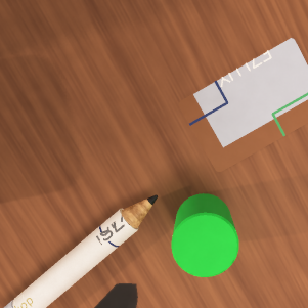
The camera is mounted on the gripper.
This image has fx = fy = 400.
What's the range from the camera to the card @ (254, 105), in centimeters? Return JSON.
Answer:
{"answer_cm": 26}
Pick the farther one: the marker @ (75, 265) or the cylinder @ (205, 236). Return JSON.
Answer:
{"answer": "marker"}
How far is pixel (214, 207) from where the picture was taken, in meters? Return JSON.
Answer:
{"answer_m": 0.23}
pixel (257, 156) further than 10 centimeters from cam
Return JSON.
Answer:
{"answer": true}
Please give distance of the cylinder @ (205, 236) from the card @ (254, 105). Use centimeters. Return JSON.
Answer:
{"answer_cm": 9}
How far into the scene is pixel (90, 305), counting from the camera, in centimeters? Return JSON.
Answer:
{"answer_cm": 29}
